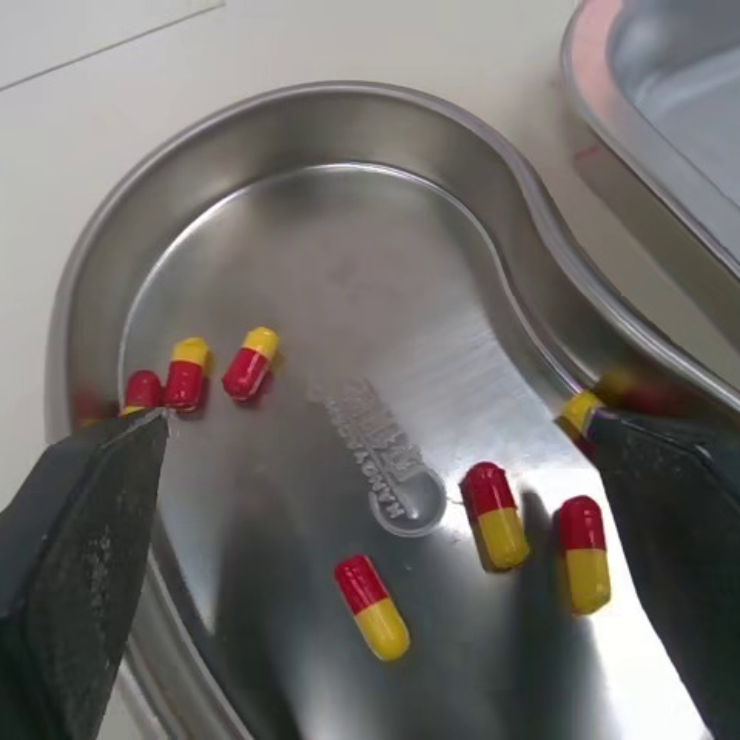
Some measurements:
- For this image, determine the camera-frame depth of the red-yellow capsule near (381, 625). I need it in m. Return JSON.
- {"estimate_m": 0.108}
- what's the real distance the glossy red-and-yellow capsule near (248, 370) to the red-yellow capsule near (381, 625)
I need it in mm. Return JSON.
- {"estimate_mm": 60}
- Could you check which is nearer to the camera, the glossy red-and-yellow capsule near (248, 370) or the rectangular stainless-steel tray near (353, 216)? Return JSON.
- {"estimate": "glossy red-and-yellow capsule"}
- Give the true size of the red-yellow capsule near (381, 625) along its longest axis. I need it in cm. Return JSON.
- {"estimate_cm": 1.9}
